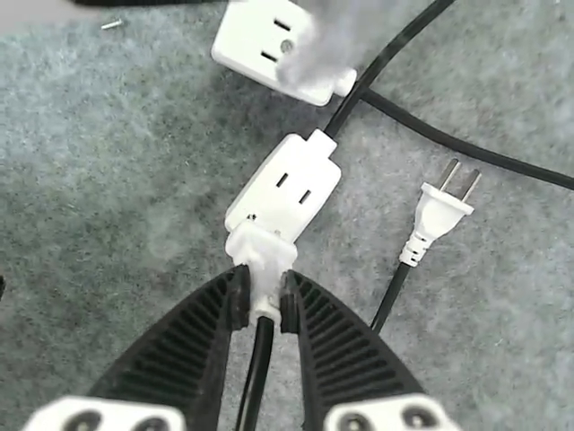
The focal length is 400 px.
Does the gap between the lens and the socket block at pixel (285, 192) exceed 370 millimeters? Yes or no?

No

how far is it the socket block at pixel (285, 192) to the white plug at pixel (261, 256)
Give it in mm. A rough figure will do.

33

The spot at (507, 252): more than 300 millimeters from the lens or not? Yes or no?

No

Depth to the white plug at pixel (261, 256), please. Give it in mm. A rough figure will do.

146

For this photo, is the loose plug at pixel (441, 209) or the spot at (347, 336) closer to the camera?

spot at (347, 336)

